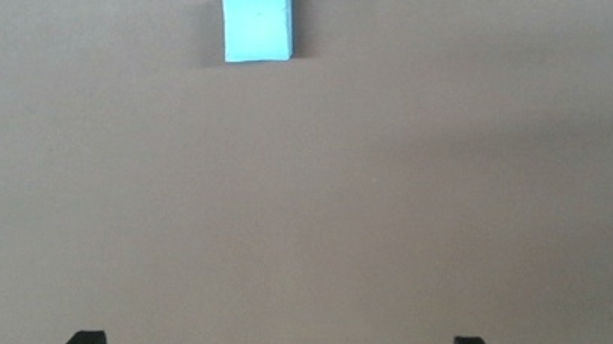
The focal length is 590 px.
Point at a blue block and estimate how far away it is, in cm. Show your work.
Pixel: (257, 18)
Edge pixels: (225, 28), (290, 26)
Size in pixels = sqrt((290 - 225)**2 + (28 - 26)**2) = 65 px
Actual size ~ 6.0 cm
Distance = focal length * actual size / size in pixels = 590 * 6.0 / 65 = 54.5 cm
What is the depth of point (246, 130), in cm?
61.9
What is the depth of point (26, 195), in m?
0.645
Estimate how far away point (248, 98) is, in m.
0.610
